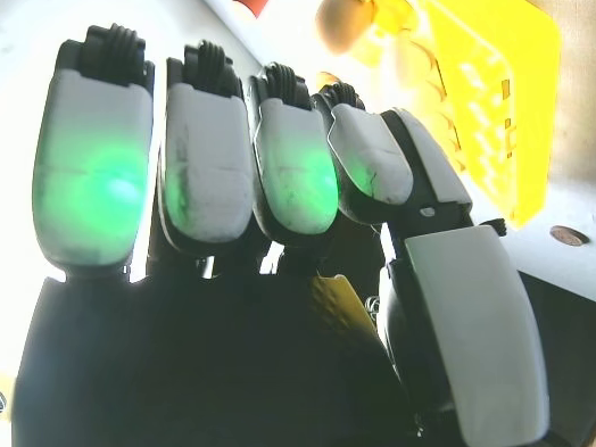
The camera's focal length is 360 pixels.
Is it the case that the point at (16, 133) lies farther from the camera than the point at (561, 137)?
Yes
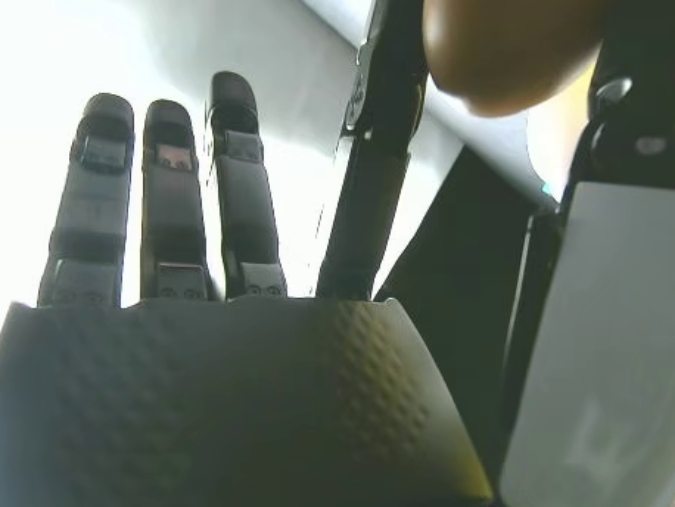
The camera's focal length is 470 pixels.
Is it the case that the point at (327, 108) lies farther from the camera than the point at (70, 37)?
Yes
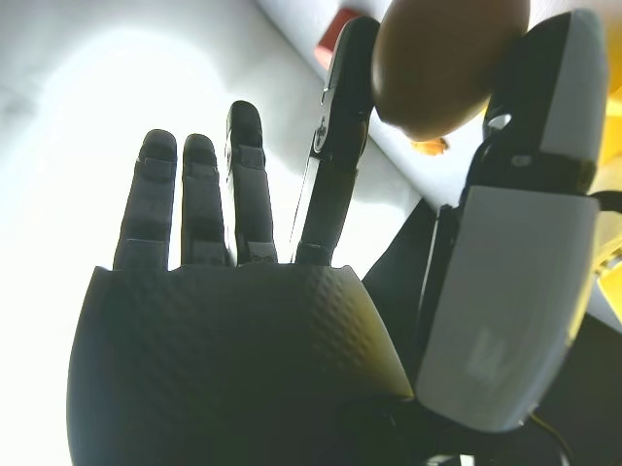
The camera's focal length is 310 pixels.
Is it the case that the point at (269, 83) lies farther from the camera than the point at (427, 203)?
No
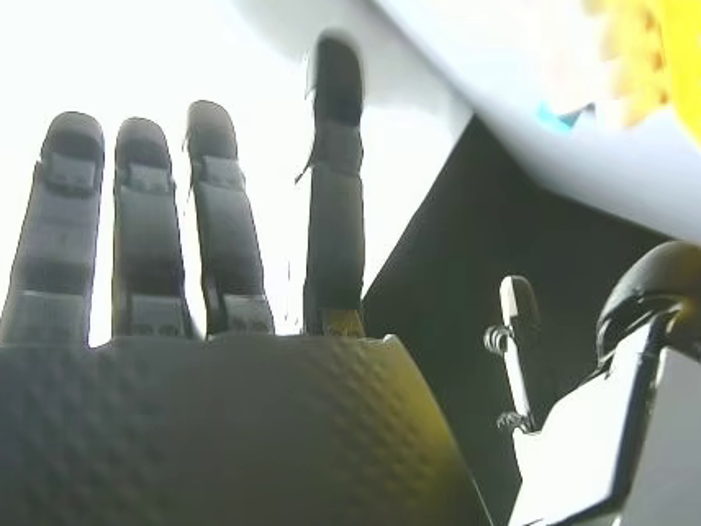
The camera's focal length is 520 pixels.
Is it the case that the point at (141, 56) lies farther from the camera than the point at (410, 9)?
No
